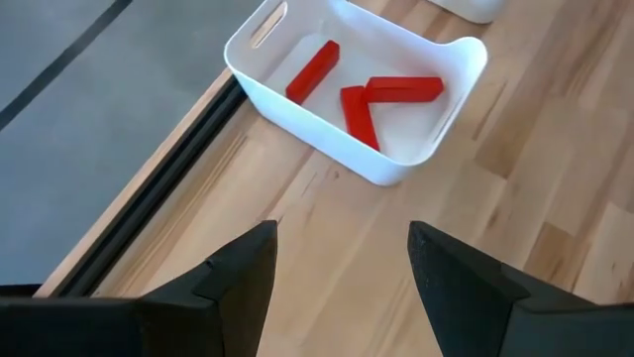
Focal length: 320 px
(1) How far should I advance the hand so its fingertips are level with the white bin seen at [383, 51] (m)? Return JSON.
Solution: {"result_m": 0.271}
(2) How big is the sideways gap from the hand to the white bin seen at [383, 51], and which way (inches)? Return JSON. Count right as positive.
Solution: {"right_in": 2.3}
